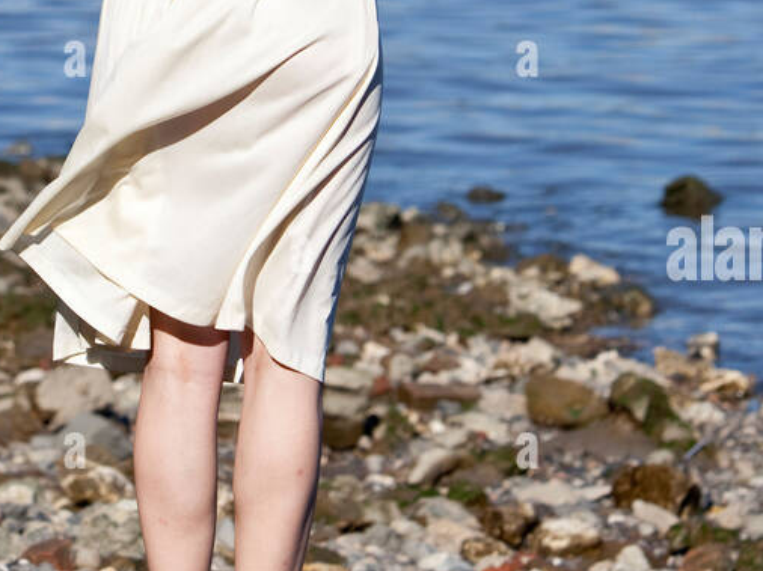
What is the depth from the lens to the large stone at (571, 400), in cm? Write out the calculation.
Opposite edges: (524, 393), (608, 409)
Physical size parallel to the image plane ≈ 26.0 cm
Apparent size = √((608 - 524)² + (409 - 393)²) = 86 px
Focal length ≈ 2590 px
Depth = focal length · physical size / apparent size = 2590 · 26.0 / 86 = 783.0 cm
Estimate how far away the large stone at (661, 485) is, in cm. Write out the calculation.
Opposite edges: (612, 480), (701, 494)
Physical size parallel to the image plane ≈ 24.3 cm
Apparent size = √((701 - 612)² + (494 - 480)²) = 90 px
Depth = focal length · physical size / apparent size = 2590 · 24.3 / 90 = 699.3 cm
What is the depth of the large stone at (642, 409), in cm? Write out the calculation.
Opposite edges: (611, 383), (687, 436)
Physical size parallel to the image plane ≈ 27.8 cm
Apparent size = √((687 - 611)² + (436 - 383)²) = 93 px
Depth = focal length · physical size / apparent size = 2590 · 27.8 / 93 = 774.2 cm
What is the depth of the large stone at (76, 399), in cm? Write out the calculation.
Opposite edges: (33, 396), (112, 396)
Physical size parallel to the image plane ≈ 23.7 cm
Apparent size = 112 - 33 = 79 px
Depth = focal length · physical size / apparent size = 2590 · 23.7 / 79 = 777.0 cm
